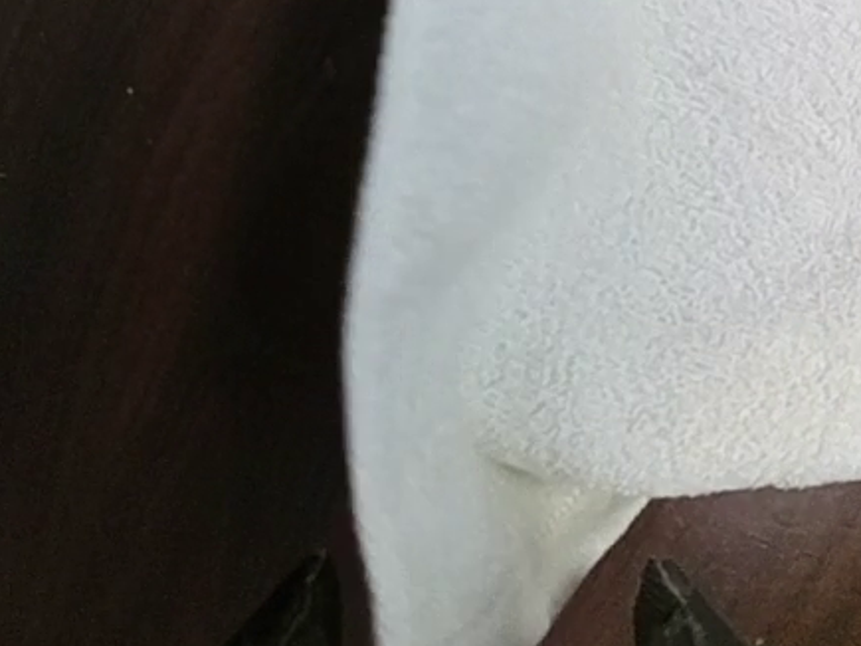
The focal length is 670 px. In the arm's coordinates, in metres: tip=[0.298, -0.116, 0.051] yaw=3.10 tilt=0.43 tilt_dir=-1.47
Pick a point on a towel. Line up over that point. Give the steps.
Towel: pixel (725, 213)
Going straight down, the gripper lands at: (499, 509)
Offset right in the picture ≈ 0.047 m
Offset up in the picture ≈ 0.061 m
Picture right, in the arm's axes = (cos(yaw), sin(yaw)) = (cos(3.10), sin(3.10)) = (-0.999, 0.042)
Picture up, in the arm's axes = (-sin(yaw), cos(yaw)) = (-0.042, -0.999)
Move = offset right × picture right + offset up × picture up = 0.047 × (-0.999, 0.042) + 0.061 × (-0.042, -0.999) = (-0.050, -0.059) m
New position = tip + move = (0.298, -0.116) + (-0.050, -0.059) = (0.248, -0.175) m
Distance to move = √((-0.050)² + (-0.059)²) = 0.077 m
Lined up already (within 0.02 m)? 0.077 ≥ 0.02, so no
